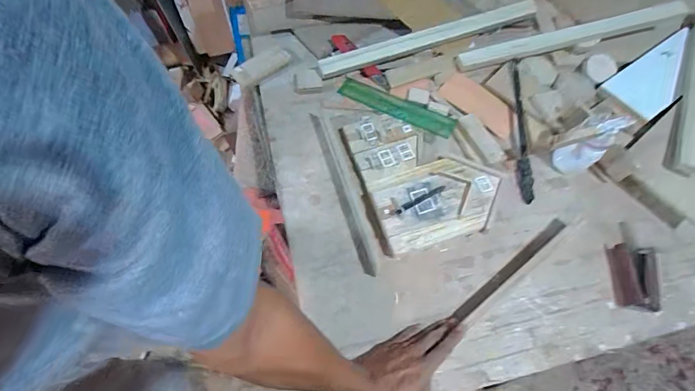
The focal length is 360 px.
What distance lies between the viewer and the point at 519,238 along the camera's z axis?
0.628m

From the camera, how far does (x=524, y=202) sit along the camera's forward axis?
25.81 inches

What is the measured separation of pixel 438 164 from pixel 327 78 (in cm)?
30.1

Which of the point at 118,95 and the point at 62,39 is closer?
the point at 62,39

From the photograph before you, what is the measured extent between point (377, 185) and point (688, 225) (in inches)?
21.55

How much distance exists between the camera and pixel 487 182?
0.653m

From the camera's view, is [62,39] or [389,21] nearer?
[62,39]

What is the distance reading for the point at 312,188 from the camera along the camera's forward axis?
677mm

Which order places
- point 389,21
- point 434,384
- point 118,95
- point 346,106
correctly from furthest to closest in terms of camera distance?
point 389,21 > point 346,106 > point 434,384 > point 118,95

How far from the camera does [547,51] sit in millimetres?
786

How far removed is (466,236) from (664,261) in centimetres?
33.8

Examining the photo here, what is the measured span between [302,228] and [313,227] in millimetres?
20

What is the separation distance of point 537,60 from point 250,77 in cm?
61.8

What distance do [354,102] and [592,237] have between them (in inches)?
19.90

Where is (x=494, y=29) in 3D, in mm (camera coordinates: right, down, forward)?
(326, -367, 809)

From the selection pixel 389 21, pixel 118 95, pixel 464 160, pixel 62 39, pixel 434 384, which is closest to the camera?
pixel 62 39

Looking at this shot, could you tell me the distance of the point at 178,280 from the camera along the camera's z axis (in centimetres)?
22.0

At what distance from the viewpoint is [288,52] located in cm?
80.9

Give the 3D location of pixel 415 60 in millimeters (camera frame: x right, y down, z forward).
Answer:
(147, -292, 788)

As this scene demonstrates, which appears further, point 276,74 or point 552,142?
point 276,74

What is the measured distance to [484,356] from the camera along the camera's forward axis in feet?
1.810

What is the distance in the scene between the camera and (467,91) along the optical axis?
0.757 meters

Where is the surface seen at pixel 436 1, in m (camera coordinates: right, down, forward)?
(0.235, -0.510, 0.961)
